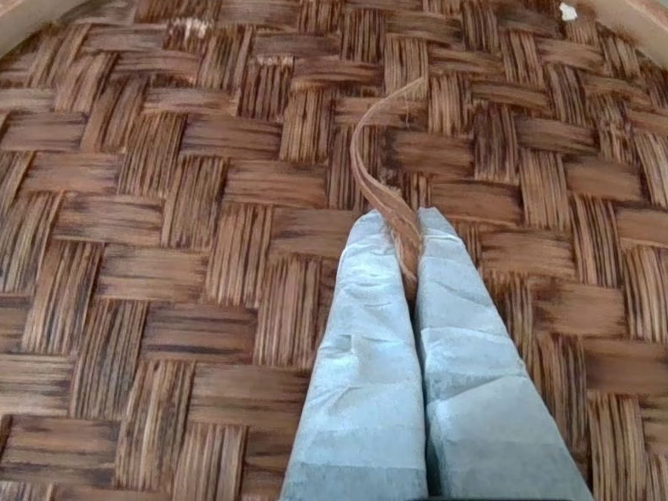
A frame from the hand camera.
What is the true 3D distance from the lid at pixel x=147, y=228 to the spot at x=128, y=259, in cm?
About 0.9 centimeters.
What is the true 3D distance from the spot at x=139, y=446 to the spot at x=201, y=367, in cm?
About 1.9 centimeters.
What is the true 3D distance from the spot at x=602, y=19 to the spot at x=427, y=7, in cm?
About 5.9 centimeters.
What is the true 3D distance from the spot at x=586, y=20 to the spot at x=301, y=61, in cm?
About 9.6 centimeters.
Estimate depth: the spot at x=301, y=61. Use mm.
About 153 millimeters.
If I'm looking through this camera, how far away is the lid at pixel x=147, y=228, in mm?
About 130 millimeters.
